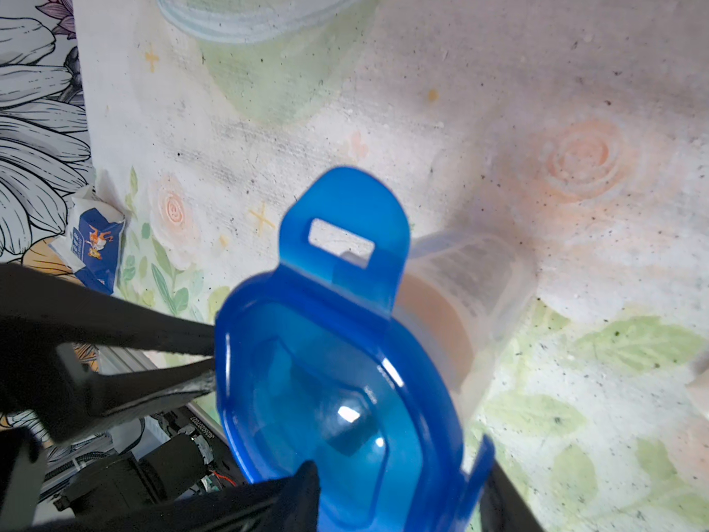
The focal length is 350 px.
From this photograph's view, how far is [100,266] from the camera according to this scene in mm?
490

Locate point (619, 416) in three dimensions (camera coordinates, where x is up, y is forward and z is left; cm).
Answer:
(-7.8, 17.5, -14.7)

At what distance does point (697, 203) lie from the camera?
13.7 cm

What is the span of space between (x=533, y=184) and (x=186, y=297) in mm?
387

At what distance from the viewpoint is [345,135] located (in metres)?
0.244

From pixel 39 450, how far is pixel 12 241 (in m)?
0.530

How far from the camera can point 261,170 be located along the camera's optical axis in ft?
0.991

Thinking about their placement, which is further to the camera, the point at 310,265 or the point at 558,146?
the point at 558,146

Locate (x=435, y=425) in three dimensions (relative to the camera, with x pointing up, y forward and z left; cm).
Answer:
(-3.3, 7.6, -1.8)

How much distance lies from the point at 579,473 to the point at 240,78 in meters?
0.356

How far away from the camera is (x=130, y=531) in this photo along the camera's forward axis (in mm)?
82

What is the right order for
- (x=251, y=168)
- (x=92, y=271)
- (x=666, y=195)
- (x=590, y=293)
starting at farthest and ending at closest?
(x=92, y=271)
(x=251, y=168)
(x=590, y=293)
(x=666, y=195)

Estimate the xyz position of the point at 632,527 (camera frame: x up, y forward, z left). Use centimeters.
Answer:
(-14.3, 18.2, -16.3)

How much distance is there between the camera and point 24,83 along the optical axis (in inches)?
18.83

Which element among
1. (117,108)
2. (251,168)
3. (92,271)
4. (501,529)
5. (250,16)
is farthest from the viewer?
(92,271)

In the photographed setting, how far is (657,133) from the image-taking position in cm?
14.1

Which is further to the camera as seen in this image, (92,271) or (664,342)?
(92,271)

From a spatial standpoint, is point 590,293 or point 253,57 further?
point 253,57

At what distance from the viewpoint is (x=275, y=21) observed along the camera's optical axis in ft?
0.848

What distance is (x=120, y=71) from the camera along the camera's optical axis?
39.5 cm

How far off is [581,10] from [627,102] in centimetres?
4.4

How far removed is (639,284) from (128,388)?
0.230 metres

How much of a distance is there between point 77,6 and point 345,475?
1.742 ft
